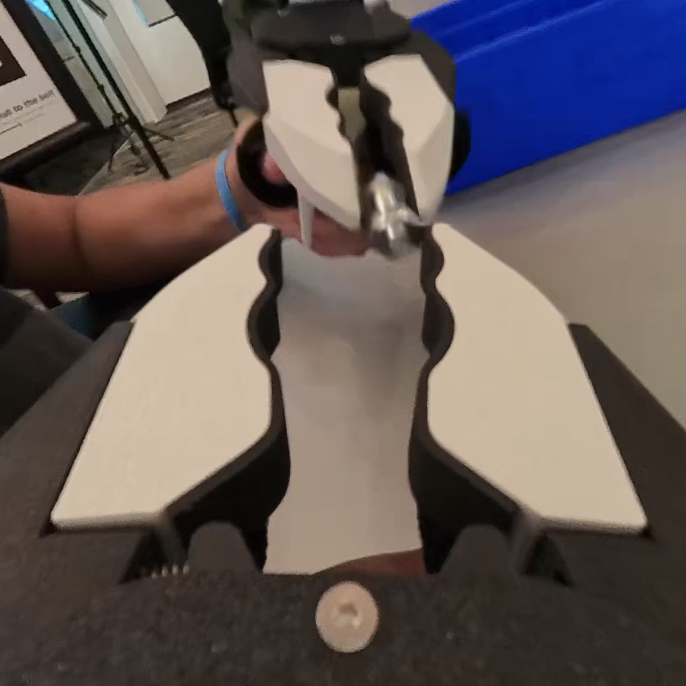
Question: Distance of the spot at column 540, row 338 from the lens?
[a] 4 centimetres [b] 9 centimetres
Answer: b

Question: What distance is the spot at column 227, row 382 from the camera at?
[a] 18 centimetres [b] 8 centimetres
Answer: b

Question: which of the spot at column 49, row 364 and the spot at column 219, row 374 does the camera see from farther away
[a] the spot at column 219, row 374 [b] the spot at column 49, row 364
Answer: b

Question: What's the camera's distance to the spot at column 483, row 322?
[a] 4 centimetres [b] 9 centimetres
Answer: b

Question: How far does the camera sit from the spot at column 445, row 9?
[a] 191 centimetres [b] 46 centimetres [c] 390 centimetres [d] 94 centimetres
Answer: b

